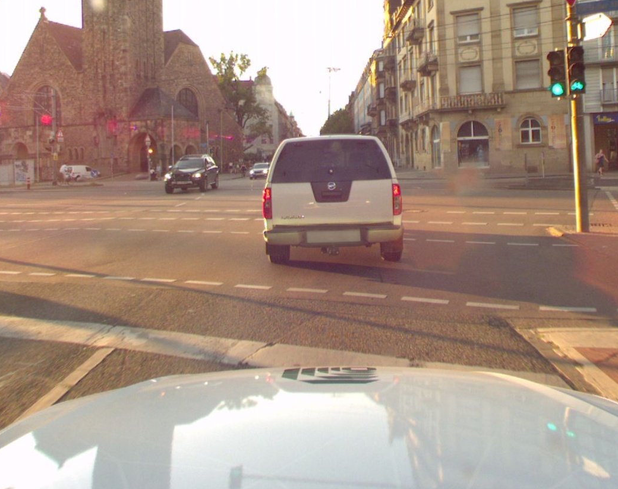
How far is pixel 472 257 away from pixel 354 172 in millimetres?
2211

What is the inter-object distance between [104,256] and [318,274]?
4127 millimetres

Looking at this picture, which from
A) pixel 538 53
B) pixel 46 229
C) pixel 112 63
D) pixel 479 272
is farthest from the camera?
pixel 112 63

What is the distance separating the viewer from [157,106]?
66408 millimetres

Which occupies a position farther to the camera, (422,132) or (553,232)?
(422,132)

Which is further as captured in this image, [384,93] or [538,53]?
[384,93]

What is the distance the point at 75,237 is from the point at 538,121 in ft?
112

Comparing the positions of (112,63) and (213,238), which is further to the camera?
(112,63)

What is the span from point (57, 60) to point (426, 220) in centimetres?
7100

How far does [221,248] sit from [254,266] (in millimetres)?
1873

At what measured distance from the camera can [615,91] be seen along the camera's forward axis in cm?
3572

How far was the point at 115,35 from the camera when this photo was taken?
66009 mm

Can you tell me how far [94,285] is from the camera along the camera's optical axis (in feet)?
23.4

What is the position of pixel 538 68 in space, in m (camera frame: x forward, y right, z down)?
(37.21, 15.52, -11.66)

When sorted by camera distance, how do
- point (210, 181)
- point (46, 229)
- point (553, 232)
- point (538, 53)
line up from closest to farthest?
point (553, 232), point (46, 229), point (210, 181), point (538, 53)

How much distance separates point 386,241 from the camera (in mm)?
7478

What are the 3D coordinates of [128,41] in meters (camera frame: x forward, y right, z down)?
(65.93, -21.54, -23.77)

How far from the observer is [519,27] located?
123ft

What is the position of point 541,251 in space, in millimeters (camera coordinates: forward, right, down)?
(8217, 3299, 83)

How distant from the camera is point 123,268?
8.15m

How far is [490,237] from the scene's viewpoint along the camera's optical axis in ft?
32.2

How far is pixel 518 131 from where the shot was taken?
38462 millimetres

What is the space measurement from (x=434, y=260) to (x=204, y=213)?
30.8 ft
